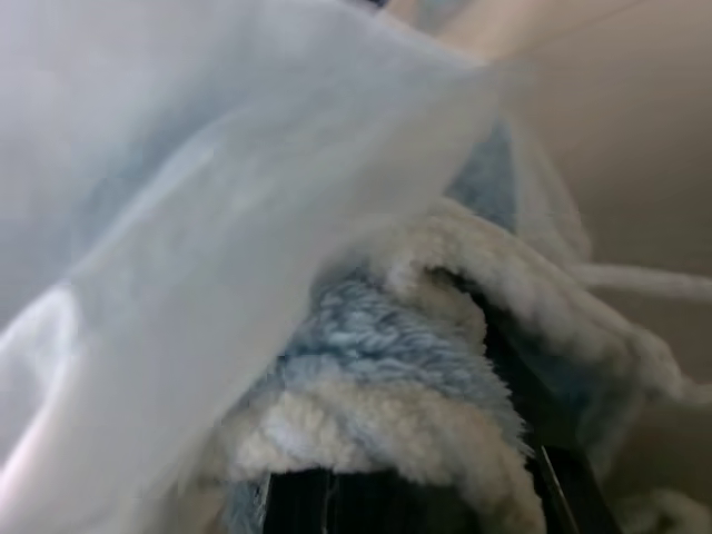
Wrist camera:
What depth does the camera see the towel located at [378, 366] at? Around 58mm.
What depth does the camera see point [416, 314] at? Around 62mm.
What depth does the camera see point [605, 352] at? Around 69mm.
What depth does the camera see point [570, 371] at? Around 70mm.
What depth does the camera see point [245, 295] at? Around 87mm.
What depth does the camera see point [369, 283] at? Around 61mm.
